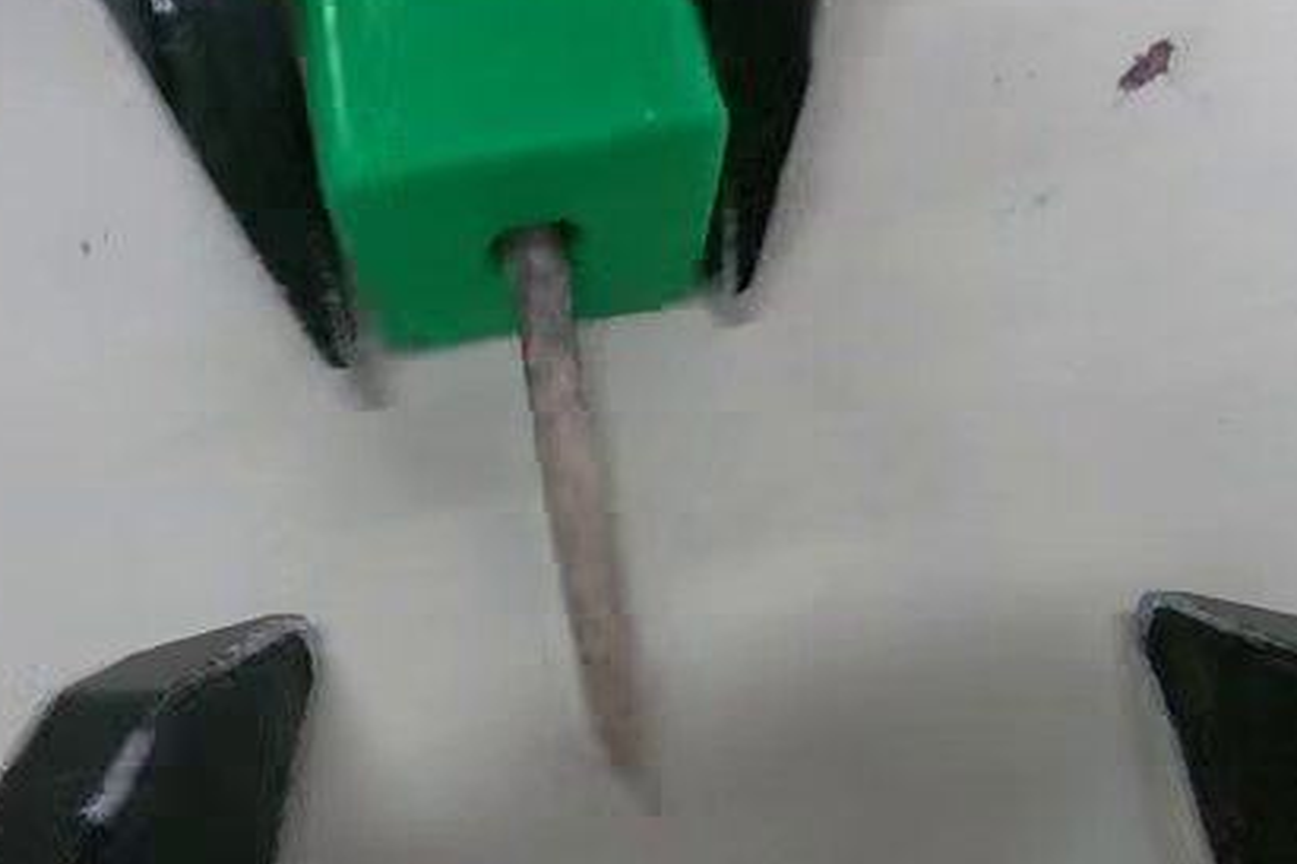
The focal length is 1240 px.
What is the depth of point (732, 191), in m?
0.097
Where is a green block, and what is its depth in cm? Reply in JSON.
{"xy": [501, 26], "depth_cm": 8.5}
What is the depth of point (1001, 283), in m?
0.107
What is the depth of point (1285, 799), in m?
0.086
